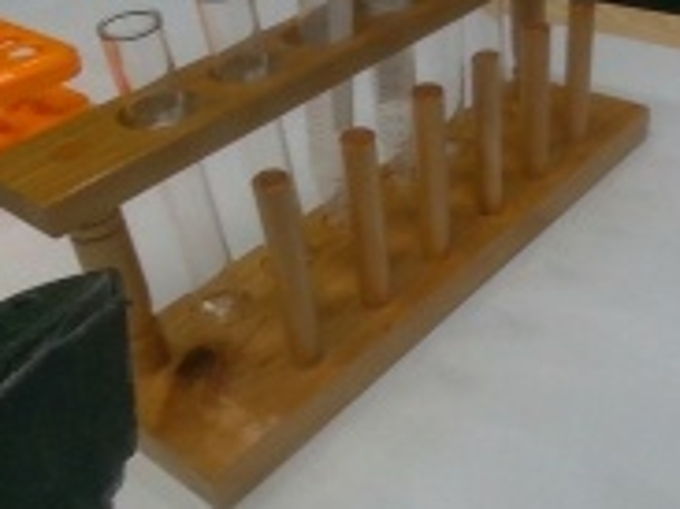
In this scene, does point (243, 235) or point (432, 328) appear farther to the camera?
point (243, 235)

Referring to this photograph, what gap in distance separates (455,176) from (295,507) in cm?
14.5

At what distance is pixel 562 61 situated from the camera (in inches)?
16.42

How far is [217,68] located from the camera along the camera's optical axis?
227 millimetres

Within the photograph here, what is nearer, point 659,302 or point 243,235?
point 659,302

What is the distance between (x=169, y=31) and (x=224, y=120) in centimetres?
34.0

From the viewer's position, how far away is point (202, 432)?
0.22 meters

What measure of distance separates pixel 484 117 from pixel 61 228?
136 mm

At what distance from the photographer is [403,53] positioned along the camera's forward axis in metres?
0.26

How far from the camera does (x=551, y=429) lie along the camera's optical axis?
217 mm

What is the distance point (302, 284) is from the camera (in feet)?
0.71

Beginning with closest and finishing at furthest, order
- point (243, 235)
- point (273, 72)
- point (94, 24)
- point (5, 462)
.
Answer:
1. point (5, 462)
2. point (273, 72)
3. point (243, 235)
4. point (94, 24)

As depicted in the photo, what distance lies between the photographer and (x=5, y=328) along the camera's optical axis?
7.6 cm

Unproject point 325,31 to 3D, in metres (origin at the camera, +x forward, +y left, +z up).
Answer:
(0.240, 0.004, 0.066)

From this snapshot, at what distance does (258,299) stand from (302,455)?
2.23 inches

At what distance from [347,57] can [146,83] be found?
6.0 cm

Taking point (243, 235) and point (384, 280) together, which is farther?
point (243, 235)

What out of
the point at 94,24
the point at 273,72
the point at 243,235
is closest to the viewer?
the point at 273,72

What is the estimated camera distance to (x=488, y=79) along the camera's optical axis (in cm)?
25.3

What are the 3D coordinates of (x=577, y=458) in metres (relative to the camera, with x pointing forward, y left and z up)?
(0.208, -0.063, -0.054)

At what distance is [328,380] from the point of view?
0.23m

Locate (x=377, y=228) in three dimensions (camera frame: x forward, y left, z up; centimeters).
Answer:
(23.1, -1.1, 0.7)

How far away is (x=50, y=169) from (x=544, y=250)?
16.7 centimetres
